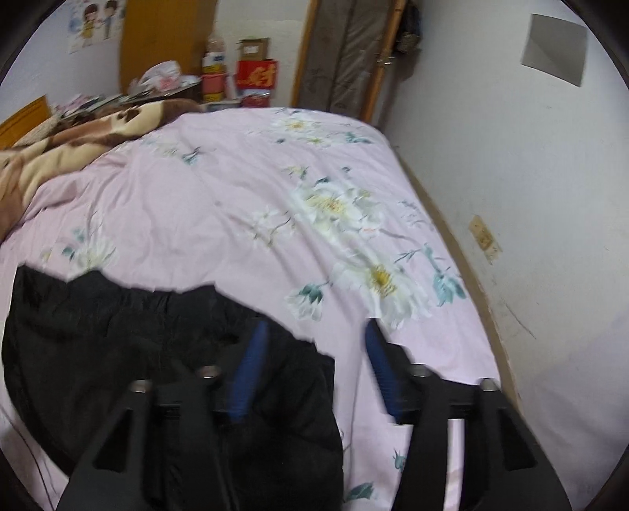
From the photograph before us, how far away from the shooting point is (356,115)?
8.352 feet

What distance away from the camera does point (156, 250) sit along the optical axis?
380 mm

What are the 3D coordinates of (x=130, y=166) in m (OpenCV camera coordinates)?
(-0.522, -0.284, 0.507)

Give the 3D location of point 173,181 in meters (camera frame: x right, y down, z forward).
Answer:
(-0.336, -0.200, 0.491)

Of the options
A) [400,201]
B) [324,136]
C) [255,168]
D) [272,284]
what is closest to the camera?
[272,284]

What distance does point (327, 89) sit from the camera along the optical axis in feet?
7.513

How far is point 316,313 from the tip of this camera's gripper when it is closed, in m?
0.216

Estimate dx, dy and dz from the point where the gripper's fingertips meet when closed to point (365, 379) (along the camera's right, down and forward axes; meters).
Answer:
(0.064, 0.106, 0.146)

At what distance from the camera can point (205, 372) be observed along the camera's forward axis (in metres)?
0.074

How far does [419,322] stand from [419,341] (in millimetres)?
28

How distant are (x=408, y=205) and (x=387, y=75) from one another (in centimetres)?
241.8

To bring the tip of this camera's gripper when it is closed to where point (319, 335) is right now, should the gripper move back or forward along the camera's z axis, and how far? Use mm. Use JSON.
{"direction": "forward", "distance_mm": 190}

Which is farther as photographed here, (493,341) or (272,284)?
(493,341)

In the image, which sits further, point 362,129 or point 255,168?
point 362,129

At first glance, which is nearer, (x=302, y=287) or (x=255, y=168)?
(x=302, y=287)

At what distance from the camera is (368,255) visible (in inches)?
14.90

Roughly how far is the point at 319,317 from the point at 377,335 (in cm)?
23.9

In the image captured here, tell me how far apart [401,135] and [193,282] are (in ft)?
7.012

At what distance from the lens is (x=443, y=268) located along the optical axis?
1.247ft

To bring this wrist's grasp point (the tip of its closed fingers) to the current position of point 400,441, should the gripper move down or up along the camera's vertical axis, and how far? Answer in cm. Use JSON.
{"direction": "down", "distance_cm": 17.7}

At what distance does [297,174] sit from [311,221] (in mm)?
191

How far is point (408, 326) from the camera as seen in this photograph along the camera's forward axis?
308 millimetres

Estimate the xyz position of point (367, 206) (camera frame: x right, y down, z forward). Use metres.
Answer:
(0.109, -0.115, 0.466)

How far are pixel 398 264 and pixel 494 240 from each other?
0.898 m

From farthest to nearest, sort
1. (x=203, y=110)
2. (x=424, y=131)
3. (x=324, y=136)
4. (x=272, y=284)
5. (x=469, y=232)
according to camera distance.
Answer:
1. (x=424, y=131)
2. (x=469, y=232)
3. (x=203, y=110)
4. (x=324, y=136)
5. (x=272, y=284)

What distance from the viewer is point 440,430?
49mm

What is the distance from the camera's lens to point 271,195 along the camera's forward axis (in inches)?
19.49
